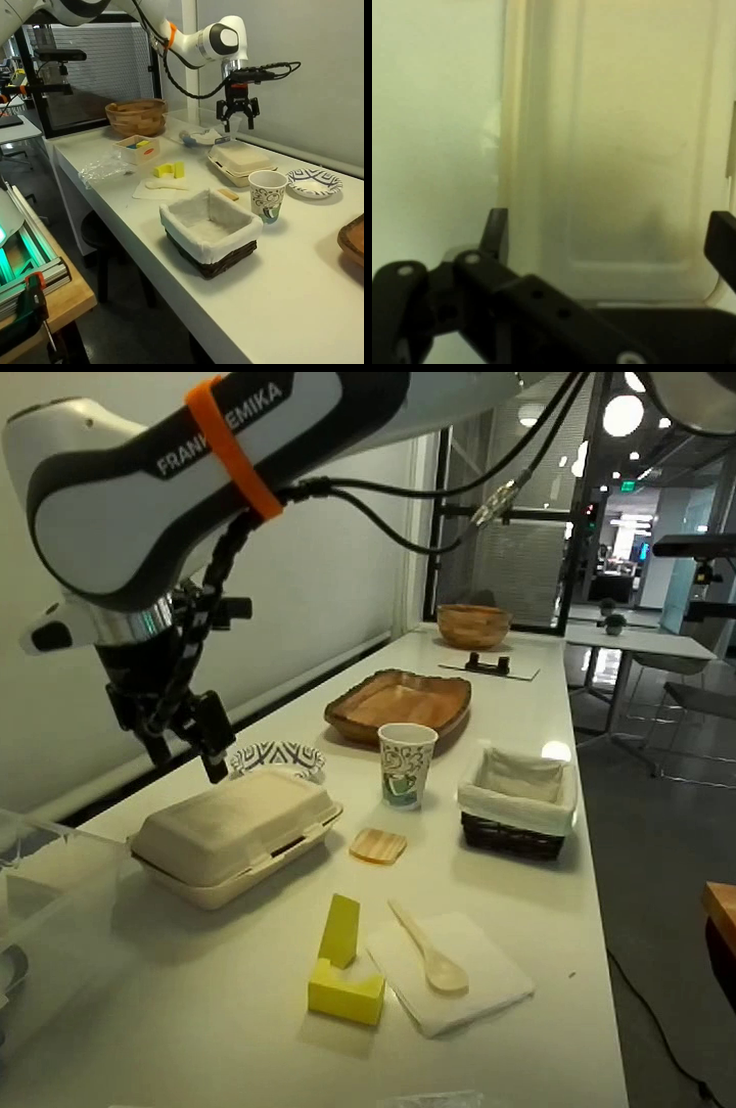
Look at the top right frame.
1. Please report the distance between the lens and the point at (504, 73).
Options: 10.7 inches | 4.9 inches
10.7 inches
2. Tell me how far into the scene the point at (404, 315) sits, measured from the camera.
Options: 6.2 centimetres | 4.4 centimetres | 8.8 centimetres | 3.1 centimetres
8.8 centimetres
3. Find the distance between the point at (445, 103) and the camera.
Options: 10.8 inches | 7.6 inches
10.8 inches
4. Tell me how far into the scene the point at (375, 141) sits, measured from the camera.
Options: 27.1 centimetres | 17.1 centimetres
27.1 centimetres
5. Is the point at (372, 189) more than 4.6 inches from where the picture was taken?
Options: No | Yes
Yes
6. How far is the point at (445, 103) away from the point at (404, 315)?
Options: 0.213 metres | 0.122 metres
0.213 metres
